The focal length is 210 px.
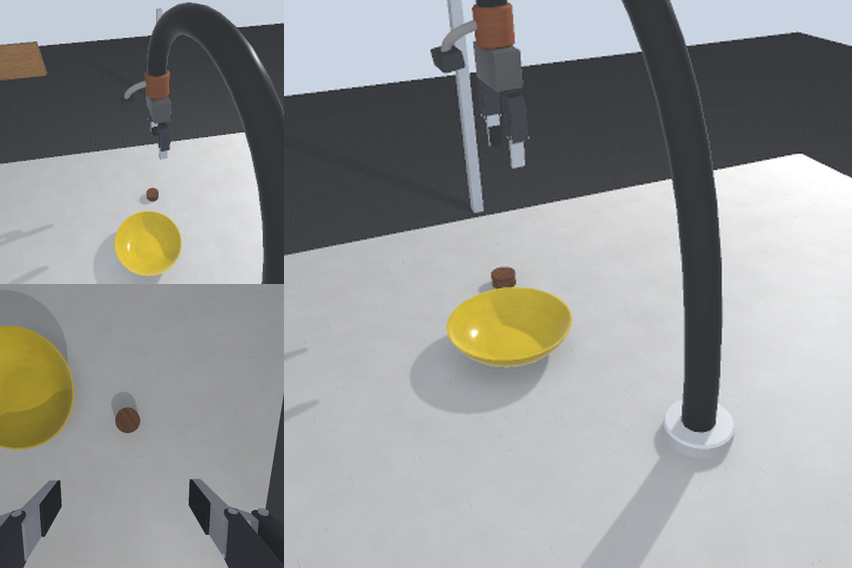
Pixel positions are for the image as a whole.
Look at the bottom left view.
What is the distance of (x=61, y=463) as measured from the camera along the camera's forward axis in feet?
1.264

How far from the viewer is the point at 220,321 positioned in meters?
0.369

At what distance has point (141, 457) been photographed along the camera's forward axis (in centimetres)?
39.7

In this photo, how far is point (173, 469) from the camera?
0.406 m

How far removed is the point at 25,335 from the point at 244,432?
15.92 inches

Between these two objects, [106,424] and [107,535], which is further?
[107,535]

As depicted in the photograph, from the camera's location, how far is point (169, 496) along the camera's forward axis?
415mm

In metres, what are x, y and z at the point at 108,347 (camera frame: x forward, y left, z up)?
(0.359, 0.057, 0.134)

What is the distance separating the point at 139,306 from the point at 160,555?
0.471 metres

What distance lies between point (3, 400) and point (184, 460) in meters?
0.341

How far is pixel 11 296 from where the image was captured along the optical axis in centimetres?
33.2

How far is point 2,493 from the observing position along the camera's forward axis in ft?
1.263

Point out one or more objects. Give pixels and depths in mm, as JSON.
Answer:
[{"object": "bowl", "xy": [12, 387], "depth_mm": 352}, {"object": "cylinder", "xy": [127, 420], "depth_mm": 361}]

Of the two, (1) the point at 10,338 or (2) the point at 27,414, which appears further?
(2) the point at 27,414

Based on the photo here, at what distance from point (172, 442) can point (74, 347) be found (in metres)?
0.242

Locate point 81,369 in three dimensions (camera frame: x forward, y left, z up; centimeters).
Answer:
(36.1, 10.5, 9.7)

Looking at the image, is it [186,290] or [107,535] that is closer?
[186,290]

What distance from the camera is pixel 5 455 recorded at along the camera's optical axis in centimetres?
37.4
